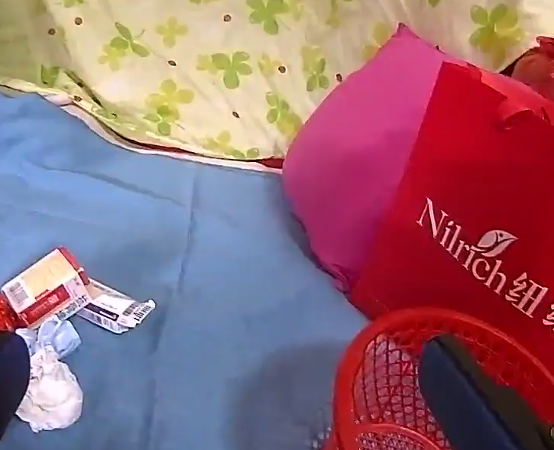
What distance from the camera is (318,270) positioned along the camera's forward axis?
666 mm

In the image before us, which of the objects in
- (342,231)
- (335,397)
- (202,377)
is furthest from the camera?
(342,231)

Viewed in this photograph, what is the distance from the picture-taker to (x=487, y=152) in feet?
1.339

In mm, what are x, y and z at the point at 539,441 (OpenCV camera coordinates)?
(49, 40, 70)

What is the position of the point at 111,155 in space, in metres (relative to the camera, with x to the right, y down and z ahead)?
(-0.306, -0.128, 0.831)

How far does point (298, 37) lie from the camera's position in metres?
1.056

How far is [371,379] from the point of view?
0.385m

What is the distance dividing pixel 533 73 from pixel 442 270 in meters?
0.313

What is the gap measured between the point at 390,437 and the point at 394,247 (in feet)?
0.709

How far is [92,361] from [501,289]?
15.90 inches

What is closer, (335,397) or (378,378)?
(335,397)

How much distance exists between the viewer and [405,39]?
2.588 feet

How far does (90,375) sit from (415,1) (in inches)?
31.97

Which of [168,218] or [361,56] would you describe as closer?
[168,218]

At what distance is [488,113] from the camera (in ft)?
1.307

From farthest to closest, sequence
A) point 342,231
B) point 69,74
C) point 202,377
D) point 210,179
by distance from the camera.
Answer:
1. point 69,74
2. point 210,179
3. point 342,231
4. point 202,377

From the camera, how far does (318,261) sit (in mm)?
680

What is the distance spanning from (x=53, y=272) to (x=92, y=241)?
0.544 feet

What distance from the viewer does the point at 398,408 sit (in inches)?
16.92

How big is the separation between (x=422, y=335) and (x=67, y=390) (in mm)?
306

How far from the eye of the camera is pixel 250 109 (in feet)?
3.410

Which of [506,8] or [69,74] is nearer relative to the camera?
[506,8]

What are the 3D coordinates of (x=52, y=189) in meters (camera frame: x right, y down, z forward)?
(-0.350, -0.054, 0.675)
